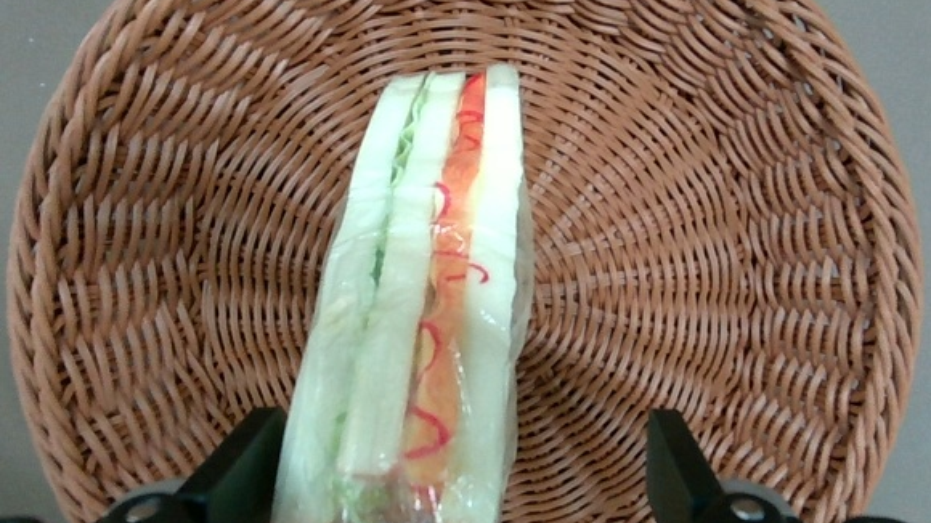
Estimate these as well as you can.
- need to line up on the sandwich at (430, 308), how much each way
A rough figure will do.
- Left by 0.01 metres, then up by 0.03 metres
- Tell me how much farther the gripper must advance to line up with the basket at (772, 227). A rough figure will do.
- 0.08 metres
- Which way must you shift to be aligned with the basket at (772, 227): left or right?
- Right
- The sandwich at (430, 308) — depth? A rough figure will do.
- 0.15 metres
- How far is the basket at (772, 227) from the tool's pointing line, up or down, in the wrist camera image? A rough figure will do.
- Up by 0.04 metres
